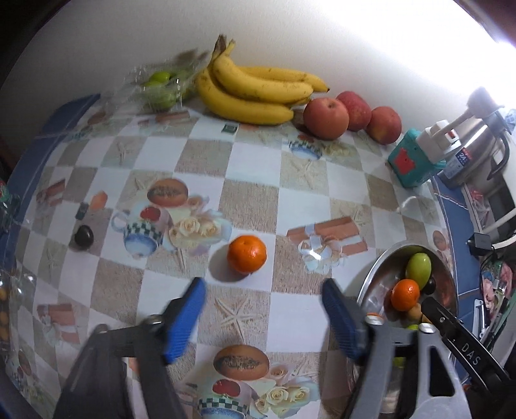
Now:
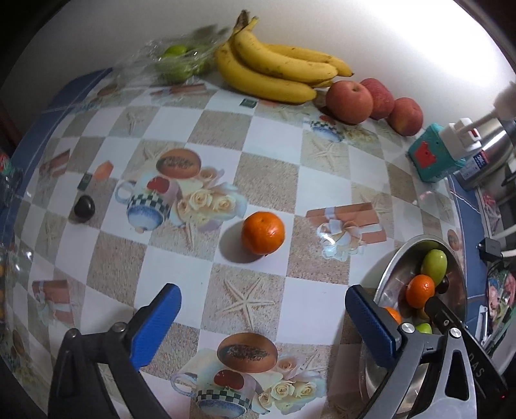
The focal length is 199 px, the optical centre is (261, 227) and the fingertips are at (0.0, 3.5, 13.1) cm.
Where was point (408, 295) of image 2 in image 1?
[392, 299]
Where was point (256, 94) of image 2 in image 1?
[236, 119]
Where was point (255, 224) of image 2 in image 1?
[238, 246]
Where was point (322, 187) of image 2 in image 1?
[302, 206]
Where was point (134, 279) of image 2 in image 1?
[134, 301]
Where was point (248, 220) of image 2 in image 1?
[232, 243]
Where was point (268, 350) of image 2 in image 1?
[260, 359]
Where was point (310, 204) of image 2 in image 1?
[291, 224]
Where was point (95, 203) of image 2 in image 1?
[93, 232]
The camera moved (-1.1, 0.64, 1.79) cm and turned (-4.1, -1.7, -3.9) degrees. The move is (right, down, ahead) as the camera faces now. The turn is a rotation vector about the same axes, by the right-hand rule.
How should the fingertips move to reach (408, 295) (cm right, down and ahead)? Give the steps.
In image 1: (392, 299)
Lens distortion: too large to triangulate
Depth by eye ≈ 17.2 cm
Right of the camera ≈ 16.8 cm
Down from the camera ≈ 7.8 cm
From the fingertips = (right, down, depth) − fingertips = (16.8, 7.8, 17.2) − (0.0, 3.5, 13.1) = (16.8, 4.3, 4.1) cm
If I closed now, would that point be between the fingertips? no
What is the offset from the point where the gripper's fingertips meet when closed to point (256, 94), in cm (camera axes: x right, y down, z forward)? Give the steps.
In image 1: (236, 119)
Lens distortion: too large to triangulate
Depth by eye ≈ 23.7 cm
Right of the camera ≈ -0.7 cm
Down from the camera ≈ -18.9 cm
From the fingertips = (right, down, depth) − fingertips = (-0.7, -18.9, 23.7) − (0.0, 3.5, 13.1) = (-0.7, -22.4, 10.6) cm
If I closed now, would that point be between the fingertips? no
